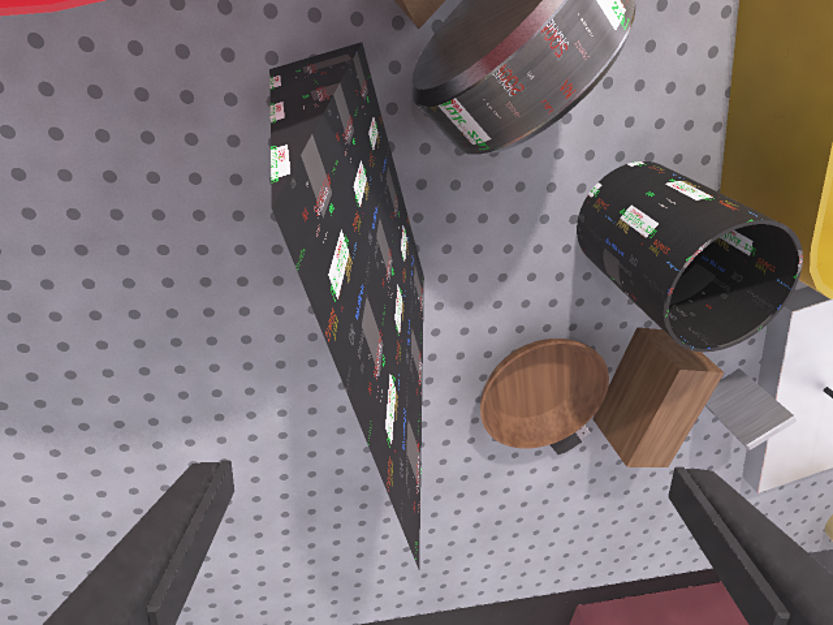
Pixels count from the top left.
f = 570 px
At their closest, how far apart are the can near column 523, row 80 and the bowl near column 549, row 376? 13.5 centimetres
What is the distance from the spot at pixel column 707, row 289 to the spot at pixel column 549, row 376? 11.0 centimetres
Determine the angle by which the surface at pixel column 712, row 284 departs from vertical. 1 degree
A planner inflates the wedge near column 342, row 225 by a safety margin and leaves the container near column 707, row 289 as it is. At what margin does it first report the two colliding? 9.1 centimetres
